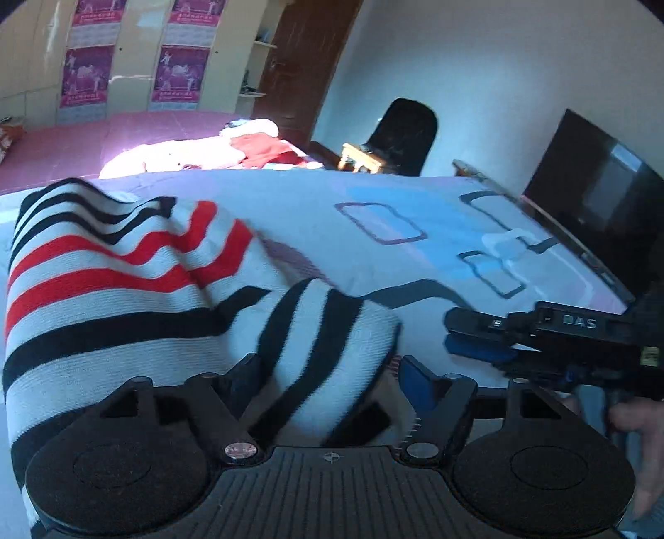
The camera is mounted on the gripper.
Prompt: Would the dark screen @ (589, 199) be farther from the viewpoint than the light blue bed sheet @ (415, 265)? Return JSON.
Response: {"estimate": true}

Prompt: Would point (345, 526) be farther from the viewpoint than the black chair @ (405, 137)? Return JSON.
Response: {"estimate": false}

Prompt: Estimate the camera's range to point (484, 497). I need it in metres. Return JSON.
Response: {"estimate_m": 0.047}

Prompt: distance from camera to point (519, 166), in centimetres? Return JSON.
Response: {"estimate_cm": 189.1}

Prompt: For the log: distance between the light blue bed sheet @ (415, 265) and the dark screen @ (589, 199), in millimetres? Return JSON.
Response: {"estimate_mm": 1980}

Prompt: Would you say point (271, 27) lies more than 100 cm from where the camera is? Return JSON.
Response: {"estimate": true}

